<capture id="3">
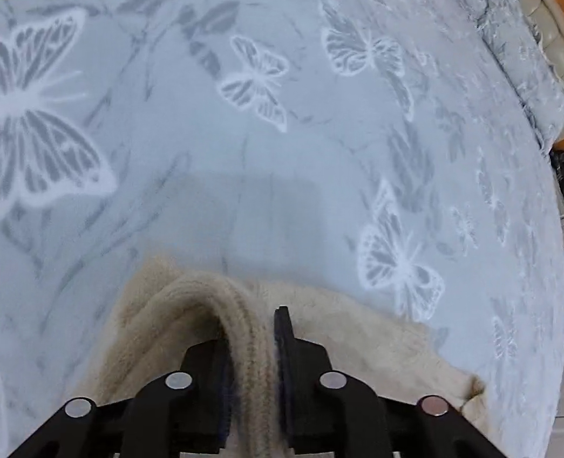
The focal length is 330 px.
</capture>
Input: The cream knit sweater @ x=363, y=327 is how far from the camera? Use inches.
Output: Roughly 7.2 in.
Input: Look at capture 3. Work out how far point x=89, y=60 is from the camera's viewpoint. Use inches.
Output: Roughly 5.1 in.
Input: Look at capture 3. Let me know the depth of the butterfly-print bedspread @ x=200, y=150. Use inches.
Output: Roughly 6.1 in.
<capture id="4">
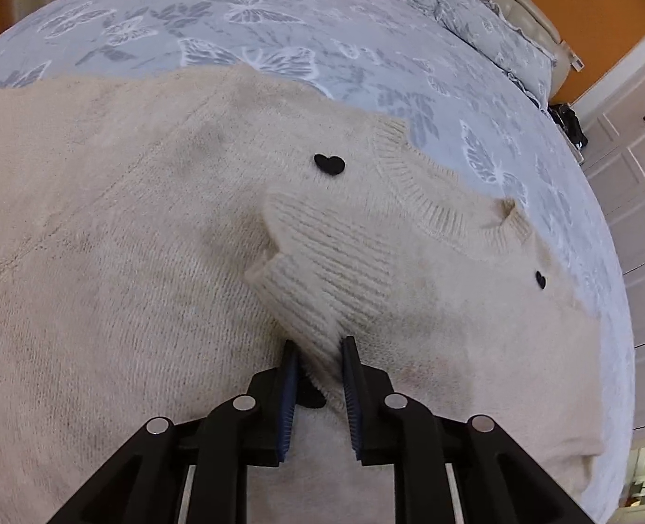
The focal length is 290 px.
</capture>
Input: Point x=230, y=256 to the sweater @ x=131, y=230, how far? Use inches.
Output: Roughly 1.9 in.
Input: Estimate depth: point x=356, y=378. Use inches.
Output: Roughly 3.5 in.
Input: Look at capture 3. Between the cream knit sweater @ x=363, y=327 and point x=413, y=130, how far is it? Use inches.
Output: Roughly 8.0 in.
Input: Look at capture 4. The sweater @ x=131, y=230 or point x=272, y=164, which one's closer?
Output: The sweater @ x=131, y=230.
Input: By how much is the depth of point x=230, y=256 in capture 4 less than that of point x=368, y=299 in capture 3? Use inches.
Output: 3.1 in.
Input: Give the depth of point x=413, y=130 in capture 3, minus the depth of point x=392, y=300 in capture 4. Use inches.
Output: 6.2 in.
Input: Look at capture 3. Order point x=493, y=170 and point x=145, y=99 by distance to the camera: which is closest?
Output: Point x=145, y=99.
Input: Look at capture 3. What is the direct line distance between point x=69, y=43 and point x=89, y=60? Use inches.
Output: Roughly 0.7 in.
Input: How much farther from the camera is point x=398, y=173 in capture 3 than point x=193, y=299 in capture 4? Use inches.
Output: 5.9 in.
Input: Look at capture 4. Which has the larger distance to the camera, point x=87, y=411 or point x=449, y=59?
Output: Point x=449, y=59.
